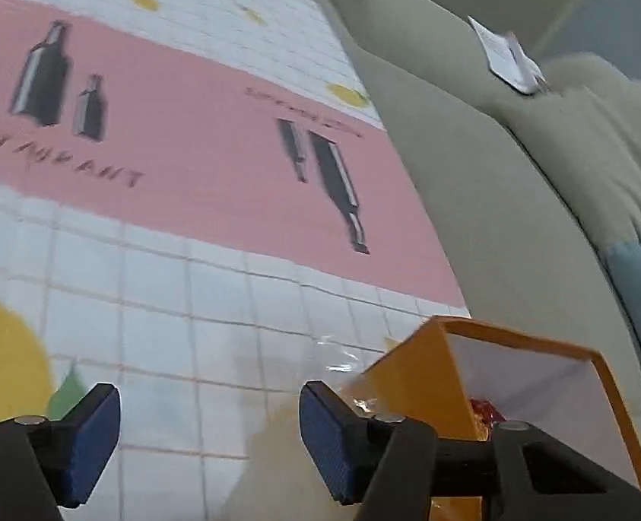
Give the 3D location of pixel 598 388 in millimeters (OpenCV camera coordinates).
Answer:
(227, 99, 410)

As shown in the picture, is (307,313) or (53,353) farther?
(307,313)

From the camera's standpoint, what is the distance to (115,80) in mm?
476

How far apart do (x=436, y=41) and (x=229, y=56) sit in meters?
0.61

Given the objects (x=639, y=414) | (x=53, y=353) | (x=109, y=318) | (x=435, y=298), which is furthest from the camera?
(x=639, y=414)

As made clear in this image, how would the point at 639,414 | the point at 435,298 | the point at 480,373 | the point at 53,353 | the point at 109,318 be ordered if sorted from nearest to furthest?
the point at 53,353, the point at 109,318, the point at 480,373, the point at 435,298, the point at 639,414

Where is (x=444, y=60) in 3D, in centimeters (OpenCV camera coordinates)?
(26.2, -39.8, 108.6)

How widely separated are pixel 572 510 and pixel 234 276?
13.80 inches

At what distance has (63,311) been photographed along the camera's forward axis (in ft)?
0.99

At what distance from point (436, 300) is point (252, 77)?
321 millimetres

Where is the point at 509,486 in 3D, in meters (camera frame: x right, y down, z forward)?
(0.030, 0.034, 0.079)

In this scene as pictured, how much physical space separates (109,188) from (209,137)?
5.38 inches

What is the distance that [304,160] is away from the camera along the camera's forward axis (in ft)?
1.85

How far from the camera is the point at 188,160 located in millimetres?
460

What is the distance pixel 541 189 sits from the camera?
0.94 m

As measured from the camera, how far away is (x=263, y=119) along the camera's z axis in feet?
1.88

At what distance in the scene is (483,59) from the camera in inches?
46.03

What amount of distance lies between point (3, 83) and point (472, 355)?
0.41 metres

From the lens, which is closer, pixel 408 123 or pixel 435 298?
pixel 435 298

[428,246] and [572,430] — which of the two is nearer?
[572,430]

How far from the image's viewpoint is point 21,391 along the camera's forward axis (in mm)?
256

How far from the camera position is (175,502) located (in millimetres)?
270

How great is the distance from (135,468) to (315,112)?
1.595 ft
